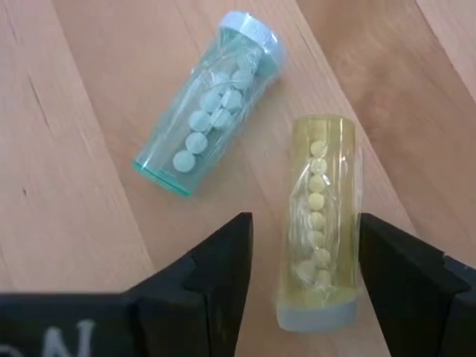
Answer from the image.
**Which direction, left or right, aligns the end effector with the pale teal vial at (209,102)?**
Left.

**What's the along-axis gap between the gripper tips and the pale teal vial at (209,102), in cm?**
1.0 cm.

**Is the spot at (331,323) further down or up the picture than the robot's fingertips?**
Down.

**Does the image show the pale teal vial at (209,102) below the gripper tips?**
No.

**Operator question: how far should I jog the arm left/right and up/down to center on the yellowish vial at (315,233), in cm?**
0.2 cm to the right / 0.2 cm down.

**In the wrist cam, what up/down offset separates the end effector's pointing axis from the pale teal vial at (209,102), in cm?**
4.2 cm up.

